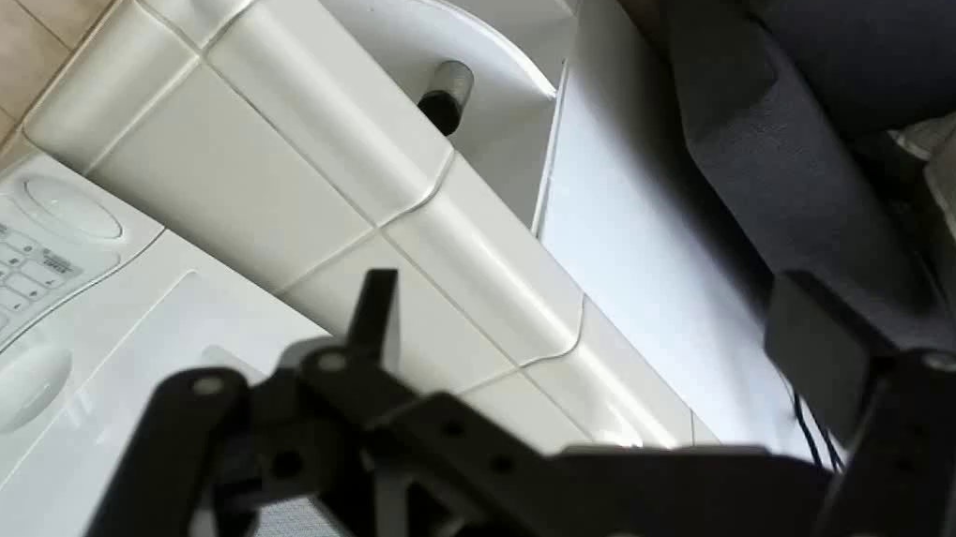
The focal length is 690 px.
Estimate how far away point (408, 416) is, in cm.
9.4
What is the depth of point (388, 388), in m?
0.108
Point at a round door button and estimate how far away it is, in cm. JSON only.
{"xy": [71, 208], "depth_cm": 44.5}
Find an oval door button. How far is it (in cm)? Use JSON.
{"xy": [22, 391], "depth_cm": 36.4}
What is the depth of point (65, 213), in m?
0.440
